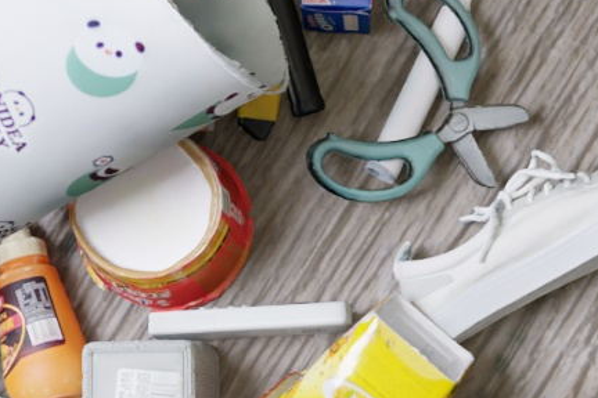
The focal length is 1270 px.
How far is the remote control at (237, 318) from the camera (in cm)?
94.3
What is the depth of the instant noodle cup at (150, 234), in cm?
93.0
